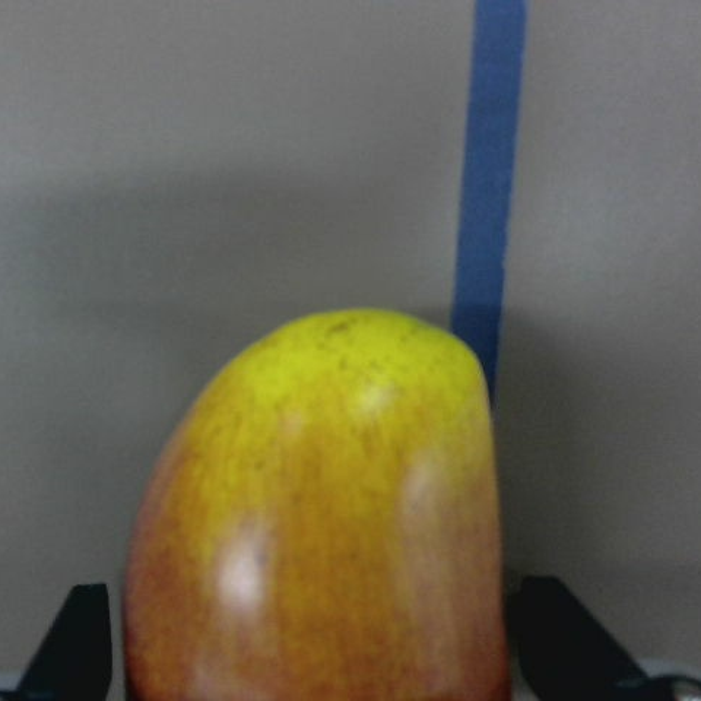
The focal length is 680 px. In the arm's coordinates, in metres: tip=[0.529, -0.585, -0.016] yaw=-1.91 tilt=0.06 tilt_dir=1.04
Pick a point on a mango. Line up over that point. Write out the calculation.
Mango: pixel (320, 511)
Going straight down, the gripper lands at: (310, 596)
Gap right in the image ≈ 0.002 m
Gap up in the image ≈ 0.038 m
Image right, in the arm's axes = (cos(yaw), sin(yaw)) = (cos(-1.91), sin(-1.91)) = (-0.333, -0.943)
Image up, in the arm's axes = (-sin(yaw), cos(yaw)) = (0.943, -0.333)
Move = gap right * image right + gap up * image up = 0.002 * (-0.333, -0.943) + 0.038 * (0.943, -0.333) = (0.035, -0.015) m
Target = tip + move = (0.529, -0.585) + (0.035, -0.015) = (0.564, -0.600) m
Distance to move = sqrt(0.035^2 + (-0.015)^2) = 0.038 m
Lined up before moving (within 0.02 m)? 0.038 >= 0.02, so no
